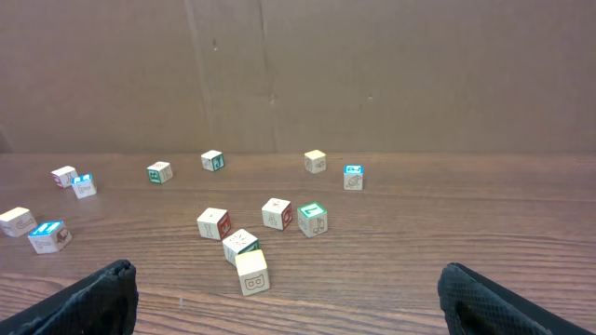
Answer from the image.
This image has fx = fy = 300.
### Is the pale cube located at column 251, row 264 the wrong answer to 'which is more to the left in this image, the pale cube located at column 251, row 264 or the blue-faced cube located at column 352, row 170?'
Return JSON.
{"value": "no"}

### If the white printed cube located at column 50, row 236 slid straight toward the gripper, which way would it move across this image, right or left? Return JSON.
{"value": "right"}

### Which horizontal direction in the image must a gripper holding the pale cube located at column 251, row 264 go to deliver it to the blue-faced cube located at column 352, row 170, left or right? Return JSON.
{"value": "right"}

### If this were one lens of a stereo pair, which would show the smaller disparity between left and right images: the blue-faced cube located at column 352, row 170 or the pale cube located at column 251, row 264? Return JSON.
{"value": "the blue-faced cube"}

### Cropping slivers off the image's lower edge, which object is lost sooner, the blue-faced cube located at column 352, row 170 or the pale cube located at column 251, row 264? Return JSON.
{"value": "the pale cube"}

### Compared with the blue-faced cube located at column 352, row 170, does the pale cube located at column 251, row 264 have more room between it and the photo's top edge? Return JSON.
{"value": "yes"}

